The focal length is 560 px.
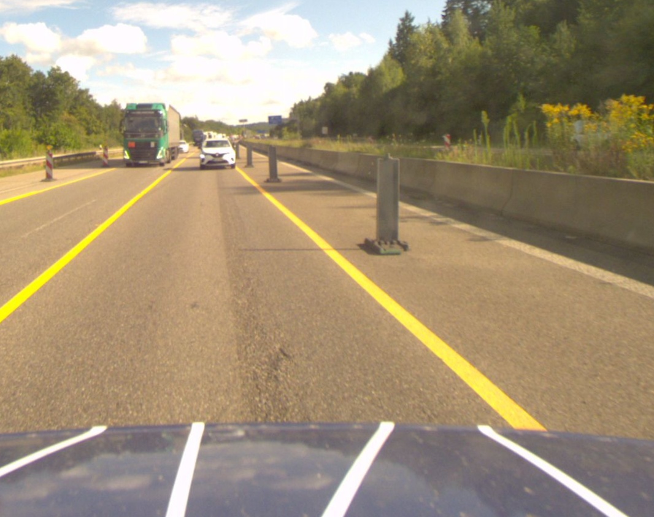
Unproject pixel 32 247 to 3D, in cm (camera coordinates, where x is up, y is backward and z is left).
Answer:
(8, -830, 472)

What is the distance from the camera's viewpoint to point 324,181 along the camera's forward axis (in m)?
19.6

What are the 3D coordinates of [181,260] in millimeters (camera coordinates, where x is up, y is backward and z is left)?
(-55, -7539, 2020)

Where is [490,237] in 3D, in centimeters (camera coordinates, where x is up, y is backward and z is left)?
(40, -954, -238)

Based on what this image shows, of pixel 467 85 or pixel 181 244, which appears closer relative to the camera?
pixel 181 244

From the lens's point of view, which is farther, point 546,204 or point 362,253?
point 546,204

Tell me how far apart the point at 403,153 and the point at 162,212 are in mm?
8678

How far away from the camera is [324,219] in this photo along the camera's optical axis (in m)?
11.2

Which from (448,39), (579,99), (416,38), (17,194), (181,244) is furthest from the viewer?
(416,38)

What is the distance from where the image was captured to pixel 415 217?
11.5 m

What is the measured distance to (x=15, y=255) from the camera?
25.4ft

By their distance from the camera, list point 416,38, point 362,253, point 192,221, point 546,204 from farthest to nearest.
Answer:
point 416,38
point 192,221
point 546,204
point 362,253

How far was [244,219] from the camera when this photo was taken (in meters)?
11.1

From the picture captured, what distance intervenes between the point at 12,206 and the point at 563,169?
12349 mm

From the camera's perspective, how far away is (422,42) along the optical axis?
2817 inches

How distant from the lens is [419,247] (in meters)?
8.70

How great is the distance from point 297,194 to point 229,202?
2.34 metres

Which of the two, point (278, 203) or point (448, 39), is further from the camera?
point (448, 39)

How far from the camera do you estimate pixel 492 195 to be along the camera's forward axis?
11597 millimetres

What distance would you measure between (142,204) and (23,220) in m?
3.23

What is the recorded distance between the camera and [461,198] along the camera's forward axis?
12.7 m

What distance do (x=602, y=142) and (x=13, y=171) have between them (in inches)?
991

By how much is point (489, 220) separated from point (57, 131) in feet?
199
